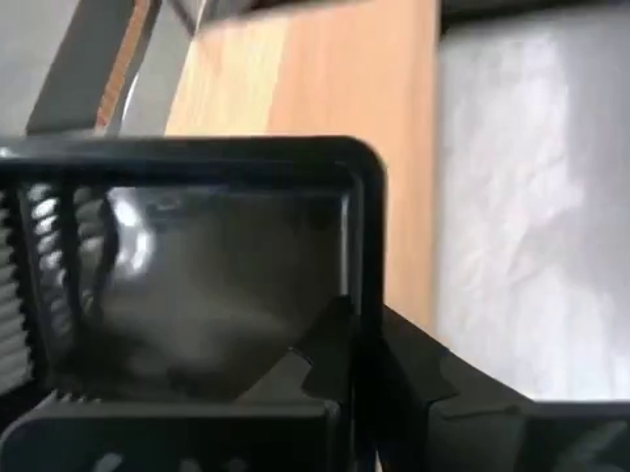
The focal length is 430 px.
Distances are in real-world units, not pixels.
Pixel (331, 83) lies at a distance from pixel (12, 352) of about 10.0 in.
Checking pixel (96, 210) against pixel (488, 299), the farther from the camera turns out to be pixel (488, 299).
Seen from the camera, pixel (252, 296) lies at a depth of 5.4 in.
Checking pixel (288, 273) against pixel (562, 157), the farther from the camera turns out to be pixel (562, 157).
When pixel (331, 83) and pixel (12, 352) are compared by distance to the camera, the closer is pixel (12, 352).
As the crow flies, pixel (488, 299) to pixel (288, 273) is 6.6 in.
